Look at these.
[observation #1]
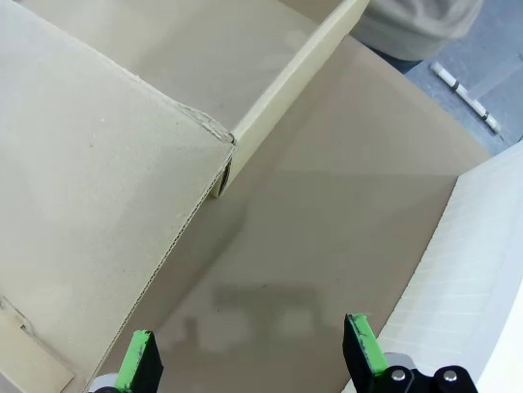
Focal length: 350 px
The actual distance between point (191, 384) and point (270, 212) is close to 5.6 inches.
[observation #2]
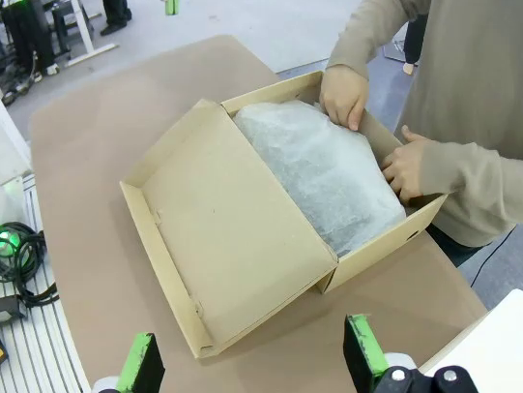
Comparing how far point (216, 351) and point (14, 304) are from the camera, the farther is point (14, 304).
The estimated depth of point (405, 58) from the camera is 79.9 inches.
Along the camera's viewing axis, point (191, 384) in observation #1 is 9.1 inches out.
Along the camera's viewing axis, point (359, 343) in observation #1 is 4.2 inches out.
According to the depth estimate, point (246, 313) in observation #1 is 9.6 inches from the camera.
